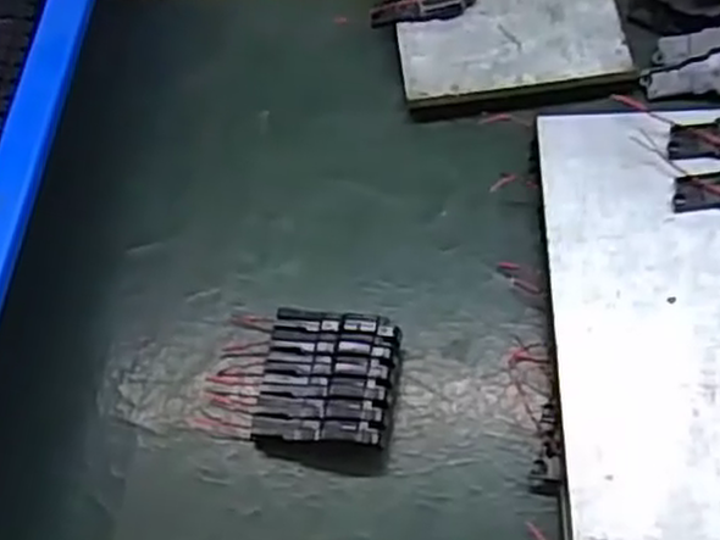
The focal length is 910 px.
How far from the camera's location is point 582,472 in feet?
0.80

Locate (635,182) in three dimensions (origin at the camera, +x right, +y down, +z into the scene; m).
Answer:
(0.087, -0.028, 0.280)

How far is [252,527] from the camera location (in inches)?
10.19

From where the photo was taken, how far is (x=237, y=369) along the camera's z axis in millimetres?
280

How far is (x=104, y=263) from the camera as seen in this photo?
0.30 m

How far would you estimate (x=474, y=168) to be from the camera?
0.31 m

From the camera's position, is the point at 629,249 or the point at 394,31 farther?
the point at 394,31

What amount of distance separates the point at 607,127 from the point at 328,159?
0.10 meters

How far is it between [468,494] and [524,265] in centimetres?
7.4

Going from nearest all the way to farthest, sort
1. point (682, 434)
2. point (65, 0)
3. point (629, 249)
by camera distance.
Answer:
point (682, 434)
point (629, 249)
point (65, 0)

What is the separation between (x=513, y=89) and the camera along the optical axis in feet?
1.02

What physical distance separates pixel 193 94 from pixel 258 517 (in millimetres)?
157

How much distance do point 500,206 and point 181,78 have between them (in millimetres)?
130

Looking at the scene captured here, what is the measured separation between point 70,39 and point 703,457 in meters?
0.23

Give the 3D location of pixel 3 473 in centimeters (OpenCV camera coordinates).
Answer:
(-10.4, 5.9, 27.3)

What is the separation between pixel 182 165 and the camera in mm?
321

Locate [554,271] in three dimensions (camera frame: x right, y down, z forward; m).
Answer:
(0.059, 0.000, 0.270)

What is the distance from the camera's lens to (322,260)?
298 millimetres

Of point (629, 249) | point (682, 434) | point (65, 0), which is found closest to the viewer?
point (682, 434)

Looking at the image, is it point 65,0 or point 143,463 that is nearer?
point 143,463

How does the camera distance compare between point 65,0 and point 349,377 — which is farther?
point 65,0

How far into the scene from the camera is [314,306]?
0.943 ft

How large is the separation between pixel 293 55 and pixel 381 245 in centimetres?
8.8
